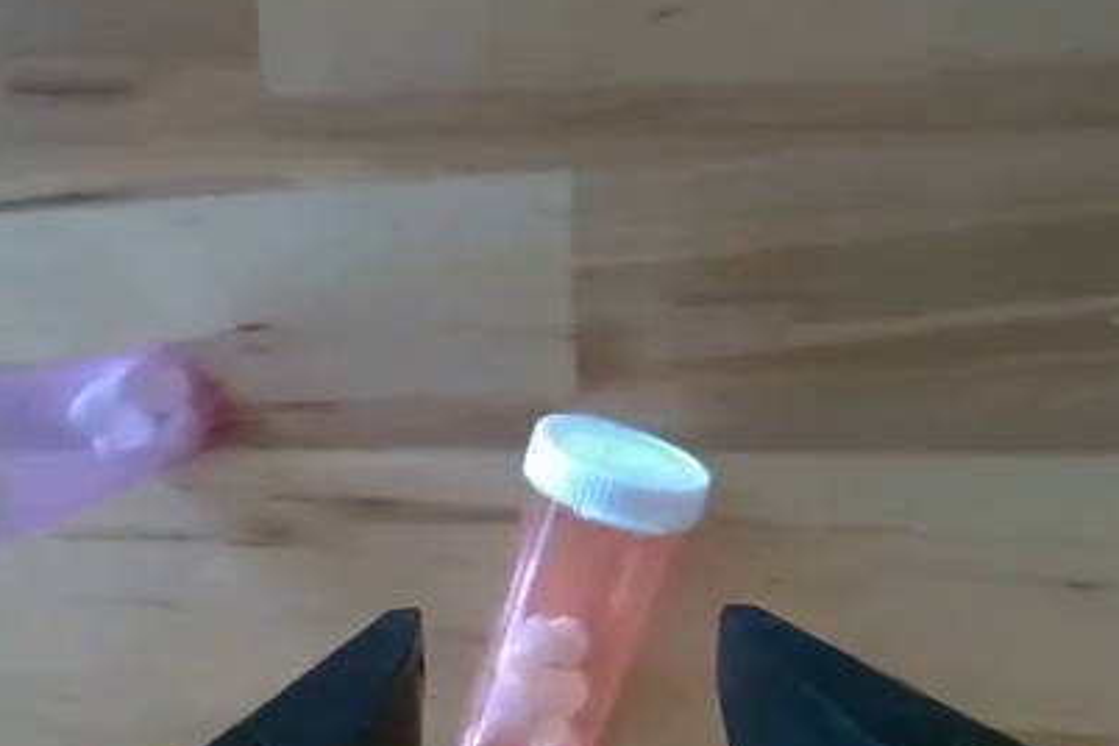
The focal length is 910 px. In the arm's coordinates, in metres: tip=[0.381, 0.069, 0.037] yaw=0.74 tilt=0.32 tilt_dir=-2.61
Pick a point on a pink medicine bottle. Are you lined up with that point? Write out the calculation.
Pink medicine bottle: pixel (622, 485)
Spot straight below the gripper: (638, 543)
Gap right in the picture ≈ -0.003 m
Gap up in the picture ≈ 0.009 m
Picture right, in the arm's axes = (cos(yaw), sin(yaw)) = (cos(0.74), sin(0.74)) = (0.738, 0.674)
Picture up, in the arm's axes = (-sin(yaw), cos(yaw)) = (-0.674, 0.738)
Move = gap right · picture right + gap up · picture up = -0.003 · (0.738, 0.674) + 0.009 · (-0.674, 0.738) = (-0.008, 0.005) m
Goal = tip + move = (0.381, 0.069) + (-0.008, 0.005) = (0.373, 0.074) m
Distance to move = √((-0.008)² + 0.005²) = 0.009 m
Lined up (within 0.02 m)? 0.009 < 0.02, so yes
